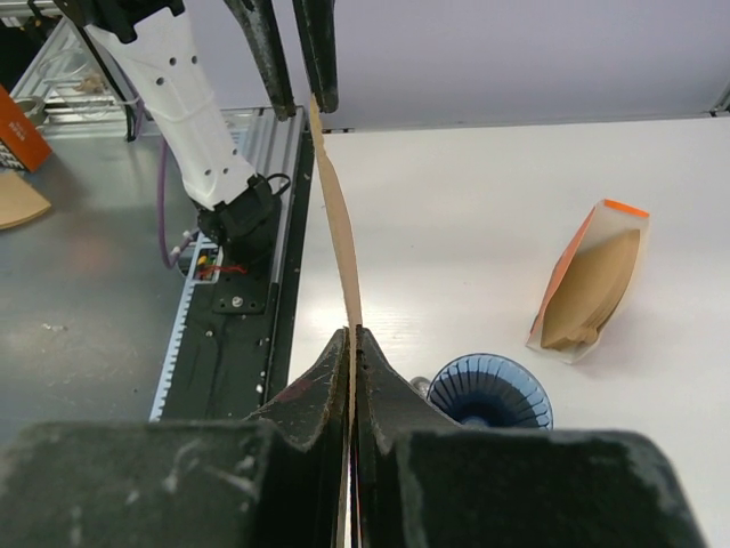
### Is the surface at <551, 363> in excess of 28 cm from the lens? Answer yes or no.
yes

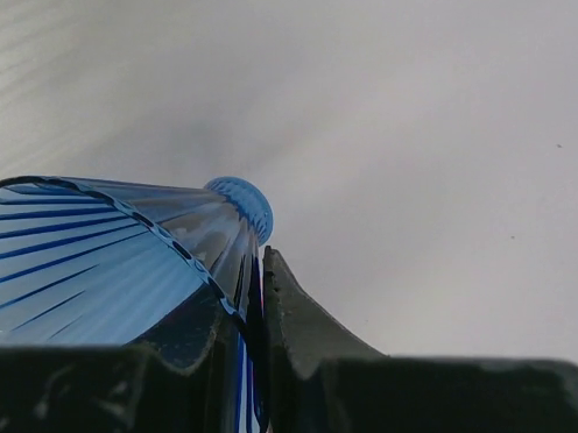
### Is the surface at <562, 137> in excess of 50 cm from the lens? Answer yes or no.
no

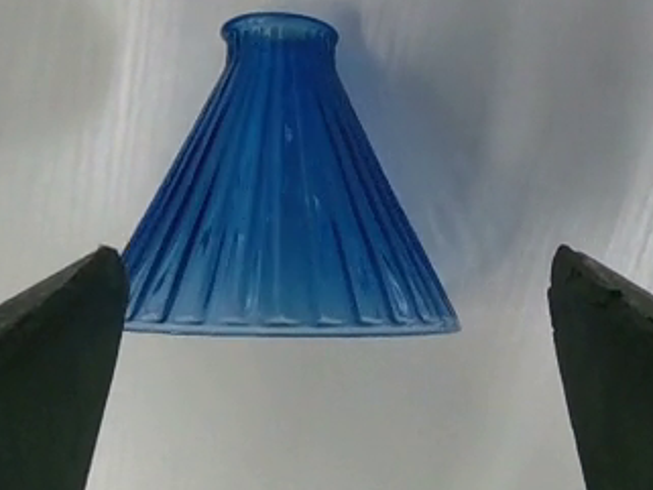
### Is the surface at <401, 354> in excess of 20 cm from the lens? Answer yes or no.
yes

